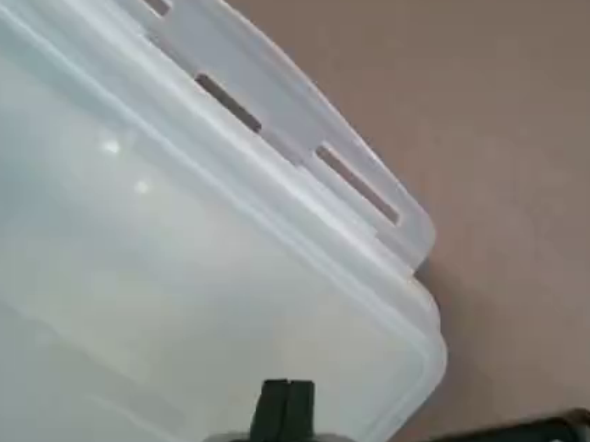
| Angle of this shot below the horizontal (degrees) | 74 |
